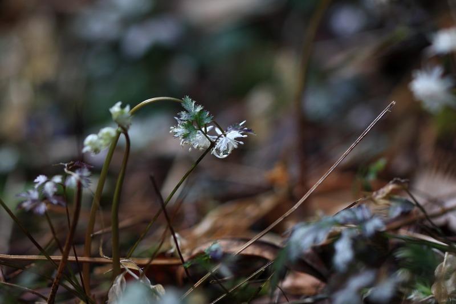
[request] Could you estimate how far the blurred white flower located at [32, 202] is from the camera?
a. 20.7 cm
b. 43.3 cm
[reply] a.
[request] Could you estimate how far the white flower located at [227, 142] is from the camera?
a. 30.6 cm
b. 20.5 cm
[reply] b.
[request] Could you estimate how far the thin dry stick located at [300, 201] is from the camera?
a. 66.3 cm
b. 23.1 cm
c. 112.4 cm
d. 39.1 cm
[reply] b.
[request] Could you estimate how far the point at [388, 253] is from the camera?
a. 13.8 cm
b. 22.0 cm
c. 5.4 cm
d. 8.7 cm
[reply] b.
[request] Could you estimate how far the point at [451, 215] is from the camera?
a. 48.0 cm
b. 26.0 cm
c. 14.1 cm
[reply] b.
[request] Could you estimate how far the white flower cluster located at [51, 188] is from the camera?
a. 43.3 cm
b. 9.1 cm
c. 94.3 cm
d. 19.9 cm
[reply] d.
